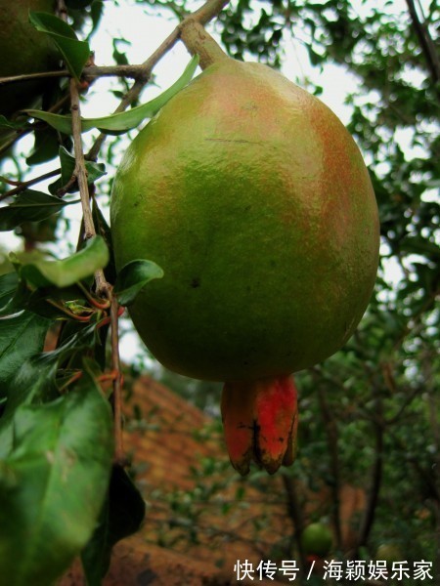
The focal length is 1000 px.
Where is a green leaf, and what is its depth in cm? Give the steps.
Pixel: (123, 116)
Endpoints: (29, 114), (192, 77)
Span in the image = sqrt((192 - 29)**2 + (114 - 77)**2) = 167 px
Real span ~ 4.8 cm
Depth = focal length * real span / span in the image = 1000 * 4.8 / 167 = 28.7 cm
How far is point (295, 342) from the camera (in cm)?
26.1
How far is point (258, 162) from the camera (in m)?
0.26
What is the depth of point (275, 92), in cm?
27.7
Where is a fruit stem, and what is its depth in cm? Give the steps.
Pixel: (200, 43)
Endpoints: (182, 21), (216, 62)
Span in the image = sqrt((216 - 182)**2 + (62 - 21)**2) = 53 px
Real span ~ 1.6 cm
Depth = focal length * real span / span in the image = 1000 * 1.6 / 53 = 30.2 cm
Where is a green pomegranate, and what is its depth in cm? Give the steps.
Pixel: (247, 245)
Endpoints: (236, 62), (271, 472)
Span in the image = sqrt((271 - 236)**2 + (472 - 62)**2) = 411 px
Real span ~ 10.8 cm
Depth = focal length * real span / span in the image = 1000 * 10.8 / 411 = 26.3 cm
